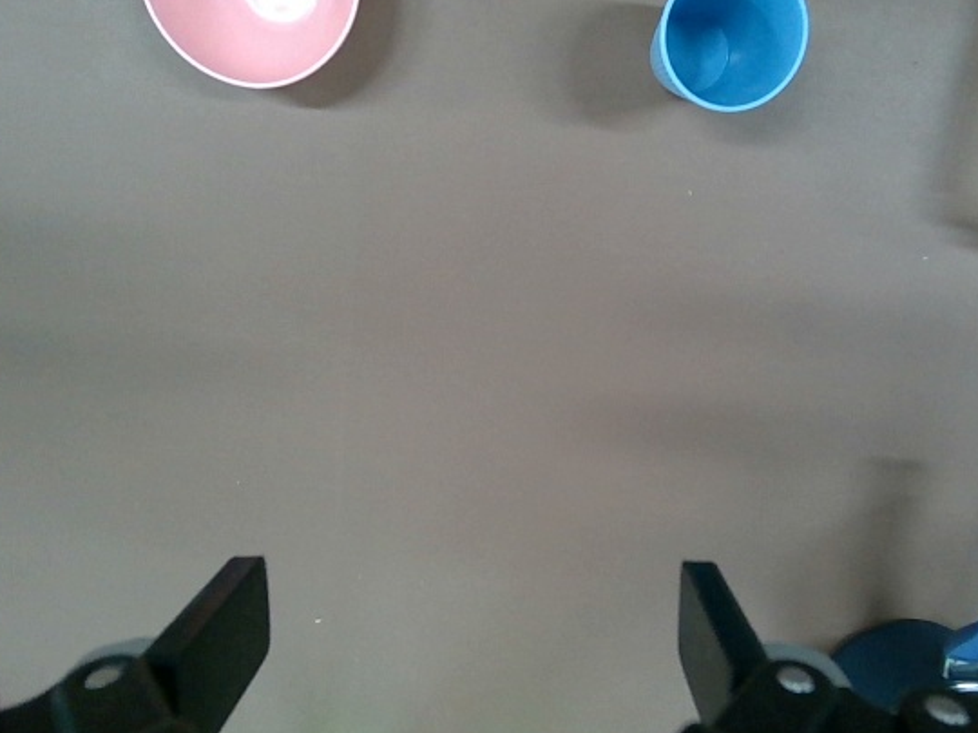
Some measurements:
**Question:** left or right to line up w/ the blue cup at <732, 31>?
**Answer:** right

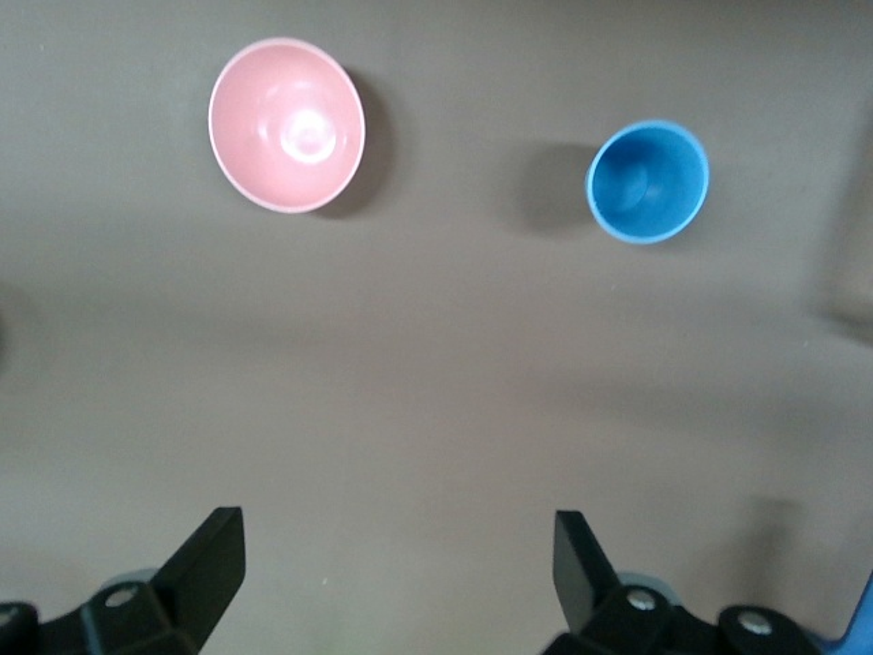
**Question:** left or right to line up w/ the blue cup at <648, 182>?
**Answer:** right

